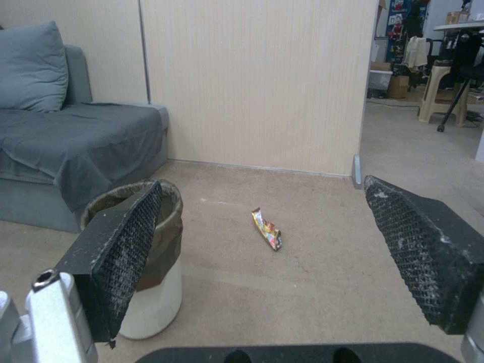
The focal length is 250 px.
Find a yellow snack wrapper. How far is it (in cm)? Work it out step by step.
Position in the image: (266, 229)
Edges: (251, 210), (281, 245)
Size in the image = sqrt((281 - 251)^2 + (245 - 210)^2) = 46 px
Physical size: about 19.1 cm
Depth = focal length * physical size / size in the image = 250 * 19.1 / 46 = 103.8 cm
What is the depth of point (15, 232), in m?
1.032
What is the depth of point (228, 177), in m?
1.463
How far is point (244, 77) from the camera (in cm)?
145.3
